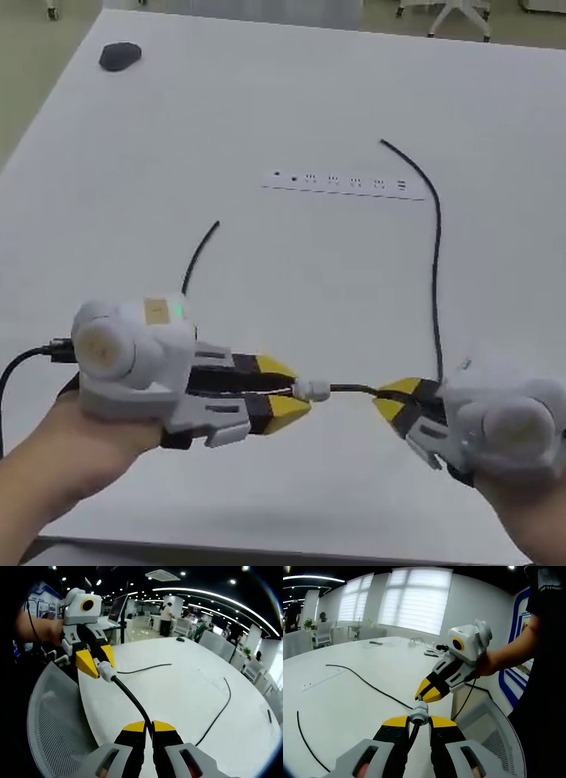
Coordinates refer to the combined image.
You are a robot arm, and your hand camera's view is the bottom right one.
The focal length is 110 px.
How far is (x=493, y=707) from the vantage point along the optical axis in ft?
0.785

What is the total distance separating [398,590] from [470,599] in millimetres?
1871

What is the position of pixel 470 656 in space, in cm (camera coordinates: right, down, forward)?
(8.6, -2.8, 18.2)

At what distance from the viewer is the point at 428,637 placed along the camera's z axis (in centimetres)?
236.5

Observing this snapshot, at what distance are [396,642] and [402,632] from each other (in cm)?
119.6

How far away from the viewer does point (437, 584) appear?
1.900 metres

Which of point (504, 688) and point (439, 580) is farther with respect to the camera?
point (439, 580)

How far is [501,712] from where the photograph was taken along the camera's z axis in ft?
0.673

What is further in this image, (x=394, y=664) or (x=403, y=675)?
(x=394, y=664)

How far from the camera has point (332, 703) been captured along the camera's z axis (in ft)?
0.872

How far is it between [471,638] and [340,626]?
193.19 inches

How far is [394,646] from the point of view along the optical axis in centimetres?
122.1

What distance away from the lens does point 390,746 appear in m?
0.056

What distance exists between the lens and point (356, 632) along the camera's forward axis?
2.559 meters

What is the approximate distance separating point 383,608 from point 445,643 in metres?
2.002

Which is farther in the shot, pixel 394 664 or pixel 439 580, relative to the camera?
pixel 439 580

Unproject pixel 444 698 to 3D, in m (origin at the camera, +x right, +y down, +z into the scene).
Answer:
(0.099, 0.126, 0.497)
